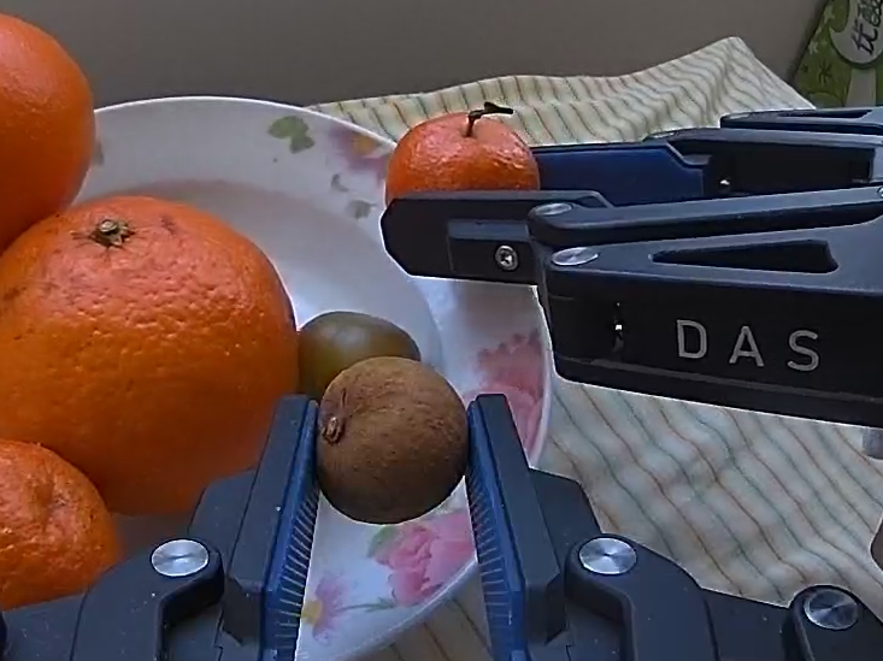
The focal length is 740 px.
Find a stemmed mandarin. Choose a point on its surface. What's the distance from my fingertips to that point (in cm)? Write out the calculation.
Where the fingertips would meet: pixel (392, 420), depth ~ 13.1 cm
Stemmed mandarin: pixel (459, 153), depth ~ 16.3 cm
Ahead = object depth - fingertip depth = 16.3 - 13.1 = 3.2 cm
Right of the fingertips ~ 1.5 cm
Down from the fingertips ~ -5.1 cm
Straight-line distance = sqrt(ahead**2 + right**2 + down**2) = sqrt(3.2**2 + 1.5**2 + (-5.1)**2) = 6.2 cm
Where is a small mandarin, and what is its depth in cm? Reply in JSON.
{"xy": [10, 533], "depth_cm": 9.7}
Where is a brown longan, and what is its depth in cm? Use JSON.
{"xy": [390, 440], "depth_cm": 10.3}
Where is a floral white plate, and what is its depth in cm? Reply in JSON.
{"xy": [213, 148], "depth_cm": 22.6}
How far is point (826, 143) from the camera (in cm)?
13.8
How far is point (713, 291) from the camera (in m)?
0.08
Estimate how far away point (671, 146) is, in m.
0.17
